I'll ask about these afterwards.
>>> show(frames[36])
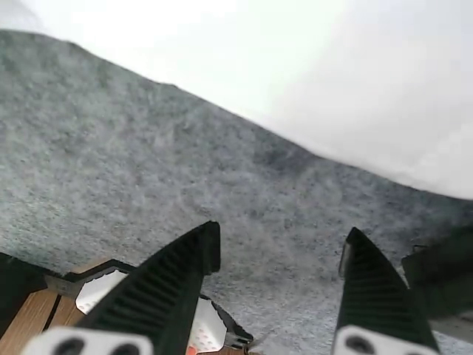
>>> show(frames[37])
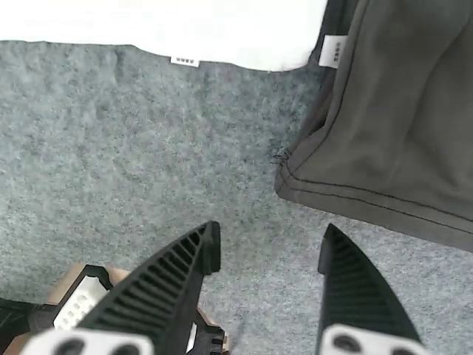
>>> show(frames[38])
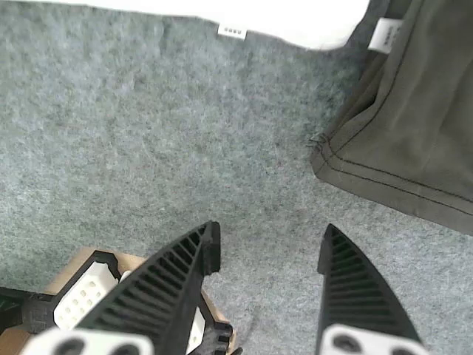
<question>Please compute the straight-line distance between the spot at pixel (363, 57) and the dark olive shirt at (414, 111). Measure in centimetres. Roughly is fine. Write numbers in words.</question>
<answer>four centimetres</answer>
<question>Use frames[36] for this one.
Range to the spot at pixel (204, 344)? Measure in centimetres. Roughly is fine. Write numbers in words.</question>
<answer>twenty-three centimetres</answer>
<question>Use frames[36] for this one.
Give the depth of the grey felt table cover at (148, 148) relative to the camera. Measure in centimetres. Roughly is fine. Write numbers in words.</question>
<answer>thirteen centimetres</answer>
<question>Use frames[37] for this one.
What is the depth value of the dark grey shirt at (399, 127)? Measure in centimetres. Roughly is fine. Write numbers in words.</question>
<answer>seventeen centimetres</answer>
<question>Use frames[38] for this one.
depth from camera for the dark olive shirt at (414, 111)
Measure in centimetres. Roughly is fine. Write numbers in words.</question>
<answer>seventeen centimetres</answer>
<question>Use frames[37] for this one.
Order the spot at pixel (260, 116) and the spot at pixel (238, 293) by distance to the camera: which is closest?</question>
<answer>the spot at pixel (260, 116)</answer>
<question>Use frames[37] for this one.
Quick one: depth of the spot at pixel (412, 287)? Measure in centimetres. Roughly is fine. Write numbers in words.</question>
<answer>twenty-four centimetres</answer>
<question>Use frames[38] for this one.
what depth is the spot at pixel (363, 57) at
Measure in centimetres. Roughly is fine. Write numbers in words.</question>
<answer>eighteen centimetres</answer>
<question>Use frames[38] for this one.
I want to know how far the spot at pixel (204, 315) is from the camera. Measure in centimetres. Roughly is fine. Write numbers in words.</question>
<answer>twenty-six centimetres</answer>
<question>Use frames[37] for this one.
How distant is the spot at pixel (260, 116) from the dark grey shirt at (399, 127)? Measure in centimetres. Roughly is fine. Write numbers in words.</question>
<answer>seven centimetres</answer>
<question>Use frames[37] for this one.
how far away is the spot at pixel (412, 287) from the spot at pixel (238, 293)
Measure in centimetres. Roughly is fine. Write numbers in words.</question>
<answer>thirteen centimetres</answer>
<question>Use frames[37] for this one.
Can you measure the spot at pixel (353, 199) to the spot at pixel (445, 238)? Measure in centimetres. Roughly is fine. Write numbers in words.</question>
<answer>six centimetres</answer>
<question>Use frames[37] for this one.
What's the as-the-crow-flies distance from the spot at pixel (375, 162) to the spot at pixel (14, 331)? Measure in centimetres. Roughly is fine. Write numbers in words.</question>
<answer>thirty-one centimetres</answer>
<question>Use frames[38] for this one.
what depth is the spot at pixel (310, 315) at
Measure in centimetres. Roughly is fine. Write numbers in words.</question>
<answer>twenty-six centimetres</answer>
